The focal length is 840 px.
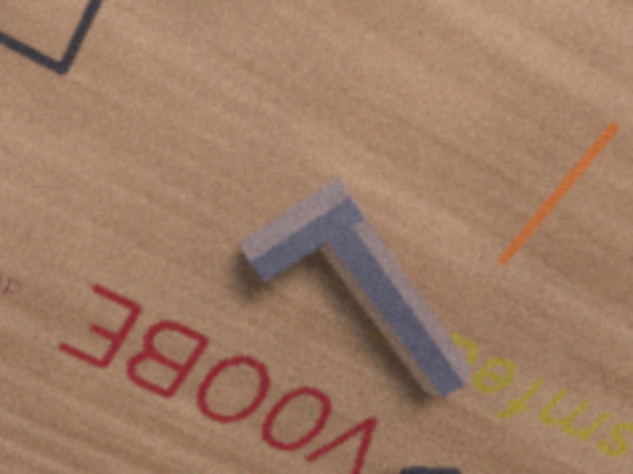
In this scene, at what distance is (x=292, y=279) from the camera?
0.398 feet

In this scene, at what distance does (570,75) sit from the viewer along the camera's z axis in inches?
4.55

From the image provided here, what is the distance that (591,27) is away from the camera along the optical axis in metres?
0.113

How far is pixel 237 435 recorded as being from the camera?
132 mm

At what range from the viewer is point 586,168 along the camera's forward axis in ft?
0.398

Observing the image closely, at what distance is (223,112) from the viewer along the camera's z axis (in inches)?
4.32

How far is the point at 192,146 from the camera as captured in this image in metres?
0.111

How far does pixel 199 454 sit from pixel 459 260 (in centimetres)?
4.9

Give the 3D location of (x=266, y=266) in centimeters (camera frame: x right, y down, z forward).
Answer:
(-0.7, 0.4, 11.3)

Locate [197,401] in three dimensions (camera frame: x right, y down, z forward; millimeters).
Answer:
(-18, 25, 128)

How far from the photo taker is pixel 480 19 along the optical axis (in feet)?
0.363

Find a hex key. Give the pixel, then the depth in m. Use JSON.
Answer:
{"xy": [366, 276], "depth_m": 0.116}
